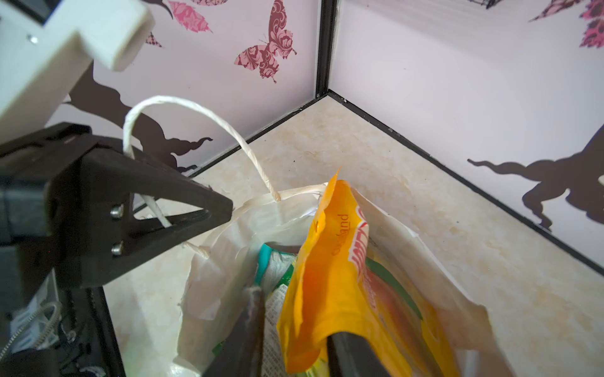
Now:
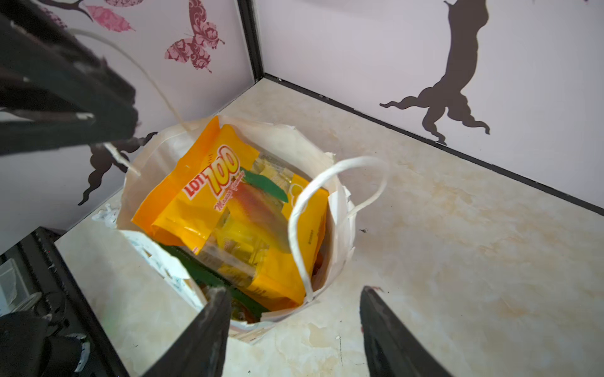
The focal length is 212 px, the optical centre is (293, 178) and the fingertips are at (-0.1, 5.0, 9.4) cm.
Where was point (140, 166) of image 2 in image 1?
[209, 245]
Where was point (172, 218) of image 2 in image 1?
out of view
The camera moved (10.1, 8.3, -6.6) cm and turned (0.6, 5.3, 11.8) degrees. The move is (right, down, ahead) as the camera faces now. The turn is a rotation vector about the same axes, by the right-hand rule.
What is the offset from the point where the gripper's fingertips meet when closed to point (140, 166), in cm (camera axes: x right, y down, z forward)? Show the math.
In image 1: (209, 245)
Lens distortion: small
With the camera's turn undone = (209, 245) rotated by (-0.6, -5.3, -11.8) degrees = (202, 269)
Disparity in y = 269 - 166 = 103 px
Pixels from centre = 269 - 178 = 91 px
Depth = (focal length * move down - pixels from centre * move ahead) / disparity = (212 * 8.3 - 91 * (-6.6)) / 103 = (1759.6 - (-600.6)) / 103 = 2360.2 / 103 = 22.9 cm
Right of the camera = (x - centre x) * depth / focal length = (140 - 293) * 22.9 / 212 = -16.5 cm
Down from the camera = (y - centre y) * depth / focal length = (166 - 178) * 22.9 / 212 = -1.3 cm
From the fingertips = (right, down, depth) - fingertips = (-16.5, -1.3, 22.9) - (-0.1, 5.0, 9.4) = (-16.4, -6.3, 13.5) cm
Would the fingertips close on that exact spot? no
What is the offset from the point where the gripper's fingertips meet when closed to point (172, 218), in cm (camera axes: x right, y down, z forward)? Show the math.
In image 1: out of view, so can't triangulate
Depth: about 16.0 cm
Right of the camera: about -9.1 cm
Down from the camera: about 2.8 cm
From the fingertips = (right, down, depth) - fingertips = (-9.1, 2.8, 16.0) - (-0.1, 5.0, 9.4) = (-9.0, -2.2, 6.6) cm
Would the fingertips close on that exact spot? no
